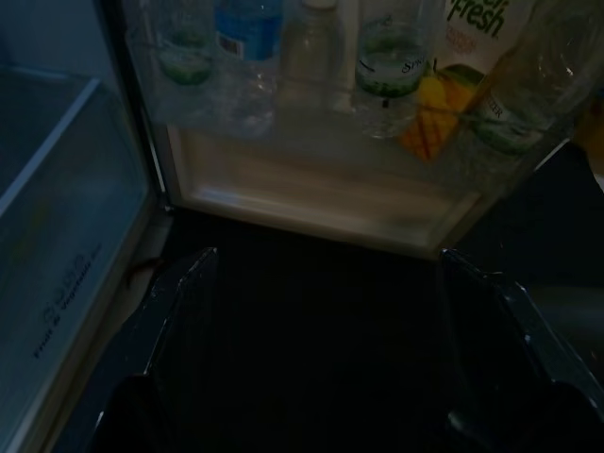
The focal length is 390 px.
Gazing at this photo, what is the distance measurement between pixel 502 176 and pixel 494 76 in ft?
0.37

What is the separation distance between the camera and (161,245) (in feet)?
2.20

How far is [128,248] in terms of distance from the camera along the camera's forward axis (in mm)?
608

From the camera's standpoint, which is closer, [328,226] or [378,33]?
[378,33]

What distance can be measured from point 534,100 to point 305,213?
1.269ft

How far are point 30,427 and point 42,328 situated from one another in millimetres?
109

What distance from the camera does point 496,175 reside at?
1.357 feet

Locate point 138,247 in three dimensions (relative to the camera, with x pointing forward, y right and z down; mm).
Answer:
(645, -280, 41)

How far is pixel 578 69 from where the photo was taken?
32.2cm

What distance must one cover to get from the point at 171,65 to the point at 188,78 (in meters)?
0.02

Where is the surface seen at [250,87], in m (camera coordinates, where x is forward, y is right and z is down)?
(0.372, -0.053, -0.132)

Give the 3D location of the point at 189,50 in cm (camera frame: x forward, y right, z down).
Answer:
(35.4, -10.7, -15.9)

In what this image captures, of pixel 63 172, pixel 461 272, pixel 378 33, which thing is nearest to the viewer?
pixel 461 272

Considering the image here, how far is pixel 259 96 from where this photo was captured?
38.2 cm

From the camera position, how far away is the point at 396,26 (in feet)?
1.06

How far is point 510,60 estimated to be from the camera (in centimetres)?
33.7

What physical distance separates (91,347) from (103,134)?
29.9 centimetres

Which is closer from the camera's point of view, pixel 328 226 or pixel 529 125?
pixel 529 125

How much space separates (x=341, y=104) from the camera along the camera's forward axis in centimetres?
40.0

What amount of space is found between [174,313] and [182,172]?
21.94 inches

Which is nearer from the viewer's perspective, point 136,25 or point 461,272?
point 461,272

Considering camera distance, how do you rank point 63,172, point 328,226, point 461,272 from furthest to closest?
point 328,226
point 63,172
point 461,272

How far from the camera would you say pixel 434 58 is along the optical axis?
345 mm
